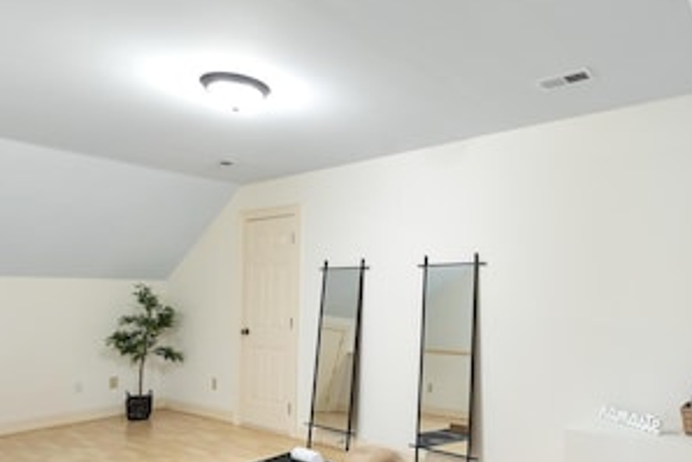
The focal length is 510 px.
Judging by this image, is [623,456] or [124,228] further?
[124,228]

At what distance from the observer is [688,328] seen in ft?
7.93

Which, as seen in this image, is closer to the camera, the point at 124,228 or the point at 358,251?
the point at 358,251

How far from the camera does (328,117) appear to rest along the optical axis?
3576 mm

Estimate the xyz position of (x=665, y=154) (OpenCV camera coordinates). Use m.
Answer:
(1.87, -0.46, 2.65)

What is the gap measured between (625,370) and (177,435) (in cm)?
424

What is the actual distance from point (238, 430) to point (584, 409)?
360cm

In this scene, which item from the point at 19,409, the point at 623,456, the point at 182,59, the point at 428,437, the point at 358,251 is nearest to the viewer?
the point at 623,456

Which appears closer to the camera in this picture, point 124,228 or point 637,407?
point 637,407

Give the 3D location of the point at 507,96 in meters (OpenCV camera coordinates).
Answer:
(0.98, -0.78, 2.93)

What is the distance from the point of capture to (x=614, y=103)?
2845 millimetres

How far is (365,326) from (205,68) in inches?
89.5

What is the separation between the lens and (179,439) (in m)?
5.05

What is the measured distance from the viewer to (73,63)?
3153 millimetres

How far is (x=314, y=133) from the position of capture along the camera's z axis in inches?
155

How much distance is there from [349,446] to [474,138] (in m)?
2.77

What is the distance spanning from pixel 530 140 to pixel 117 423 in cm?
505

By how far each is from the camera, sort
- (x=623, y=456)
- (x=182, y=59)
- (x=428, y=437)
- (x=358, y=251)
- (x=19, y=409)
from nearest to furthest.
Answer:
(x=623, y=456) < (x=182, y=59) < (x=428, y=437) < (x=358, y=251) < (x=19, y=409)

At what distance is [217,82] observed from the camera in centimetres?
304

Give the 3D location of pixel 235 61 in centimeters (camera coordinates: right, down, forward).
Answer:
(-47, -82, 291)

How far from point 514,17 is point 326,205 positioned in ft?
9.62

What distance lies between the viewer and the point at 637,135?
279 centimetres

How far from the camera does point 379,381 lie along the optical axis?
4.17 m
